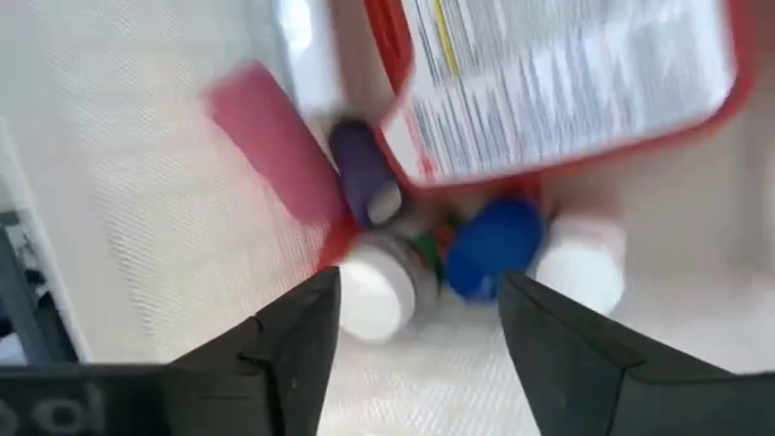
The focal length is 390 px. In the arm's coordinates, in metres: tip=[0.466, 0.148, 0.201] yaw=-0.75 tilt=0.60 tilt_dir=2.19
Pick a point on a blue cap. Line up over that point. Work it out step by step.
Blue cap: at (497, 246)
Where the gripper would land: (564, 194)
Gap right in the image: about -0.018 m
Gap up in the image: about -0.019 m
Image right, in the arm's axes = (cos(yaw), sin(yaw)) = (cos(-0.75), sin(-0.75)) = (0.732, -0.682)
Image up, in the arm's axes = (-sin(yaw), cos(yaw)) = (0.682, 0.732)
Move = gap right * image right + gap up * image up = -0.018 * (0.732, -0.682) + (-0.019) * (0.682, 0.732) = (-0.026, -0.002) m
Goal = tip + move = (0.466, 0.148) + (-0.026, -0.002) = (0.440, 0.146) m
Distance to move = sqrt((-0.026)^2 + (-0.002)^2) = 0.026 m
Lined up before the move (within 0.02 m)? 0.026 >= 0.02, so no
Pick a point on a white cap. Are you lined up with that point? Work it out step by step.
White cap: at (378, 290)
Where the gripper would land: (564, 194)
Gap right in the image: about -0.074 m
Gap up in the image: about -0.046 m
Image right, in the arm's axes = (cos(yaw), sin(yaw)) = (cos(-0.75), sin(-0.75)) = (0.732, -0.682)
Image up, in the arm's axes = (-sin(yaw), cos(yaw)) = (0.682, 0.732)
Move = gap right * image right + gap up * image up = -0.074 * (0.732, -0.682) + (-0.046) * (0.682, 0.732) = (-0.086, 0.017) m
Goal = tip + move = (0.466, 0.148) + (-0.086, 0.017) = (0.380, 0.165) m
Distance to move = sqrt((-0.086)^2 + 0.017^2) = 0.088 m
Lined up (within 0.02 m)? 0.088 >= 0.02, so no
